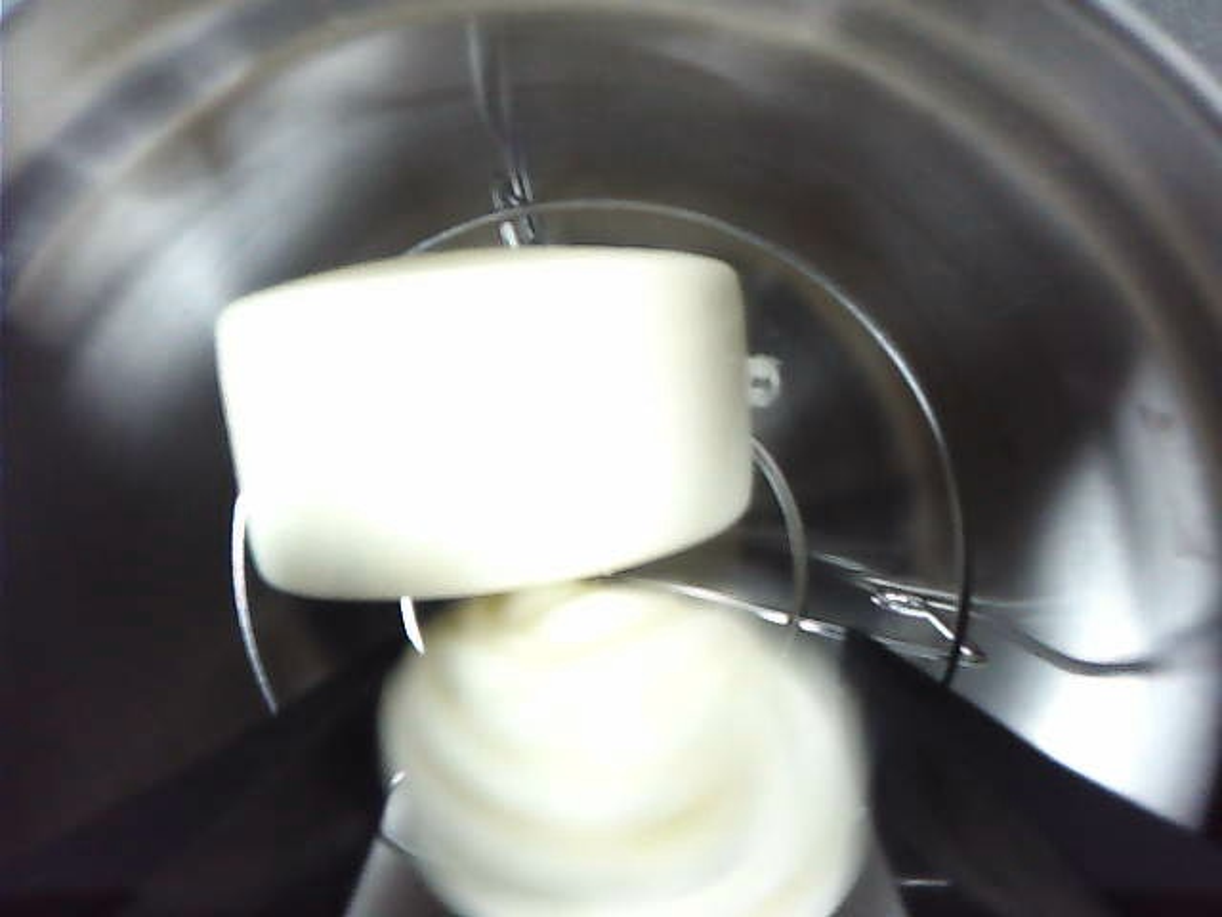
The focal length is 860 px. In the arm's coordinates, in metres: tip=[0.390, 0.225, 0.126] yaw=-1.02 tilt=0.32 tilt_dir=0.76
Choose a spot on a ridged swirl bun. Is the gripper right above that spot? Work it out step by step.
Ridged swirl bun: pixel (621, 767)
Where the gripper would land: (633, 662)
Gap right in the picture ~ 0.000 m
Gap up in the picture ~ -0.005 m
Picture right, in the arm's axes = (cos(yaw), sin(yaw)) = (cos(-1.02), sin(-1.02)) = (0.523, -0.852)
Picture up, in the arm's axes = (-sin(yaw), cos(yaw)) = (0.852, 0.523)
Move = gap right * picture right + gap up * picture up = 0.000 * (0.523, -0.852) + (-0.005) * (0.852, 0.523) = (-0.004, -0.003) m
Goal = tip + move = (0.390, 0.225) + (-0.004, -0.003) = (0.386, 0.222) m
Length of the move = sqrt((-0.004)**2 + (-0.003)**2) = 0.005 m
Lined up (within 0.02 m)? 0.005 < 0.02, so yes
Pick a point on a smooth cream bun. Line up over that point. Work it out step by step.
Smooth cream bun: pixel (480, 423)
Where the gripper would land: (633, 662)
Gap right in the picture ~ -0.013 m
Gap up in the picture ~ 0.035 m
Picture right, in the arm's axes = (cos(yaw), sin(yaw)) = (cos(-1.02), sin(-1.02)) = (0.523, -0.852)
Picture up, in the arm's axes = (-sin(yaw), cos(yaw)) = (0.852, 0.523)
Move = gap right * picture right + gap up * picture up = -0.013 * (0.523, -0.852) + 0.035 * (0.852, 0.523) = (0.023, 0.029) m
Goal = tip + move = (0.390, 0.225) + (0.023, 0.029) = (0.413, 0.254) m
Length of the move = sqrt(0.023**2 + 0.029**2) = 0.037 m
Lined up before moving (within 0.02 m)? 0.037 >= 0.02, so no
